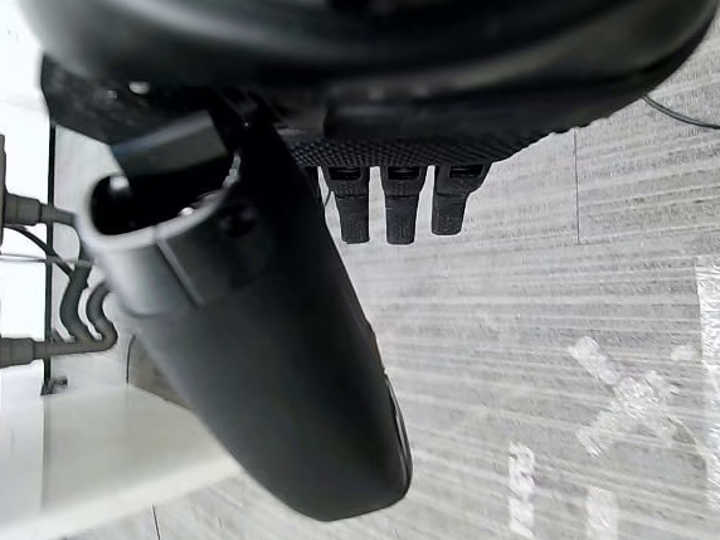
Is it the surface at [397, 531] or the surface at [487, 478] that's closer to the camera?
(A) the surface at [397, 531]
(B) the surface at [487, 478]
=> B
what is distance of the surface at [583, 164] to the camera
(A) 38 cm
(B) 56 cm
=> B
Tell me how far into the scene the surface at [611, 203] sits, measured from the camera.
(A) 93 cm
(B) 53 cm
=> B
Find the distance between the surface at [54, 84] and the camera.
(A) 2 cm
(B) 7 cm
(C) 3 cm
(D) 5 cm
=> D
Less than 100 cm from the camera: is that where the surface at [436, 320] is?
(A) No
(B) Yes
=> B
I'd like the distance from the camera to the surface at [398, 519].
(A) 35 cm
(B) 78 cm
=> B
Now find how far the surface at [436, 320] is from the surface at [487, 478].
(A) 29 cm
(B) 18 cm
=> A
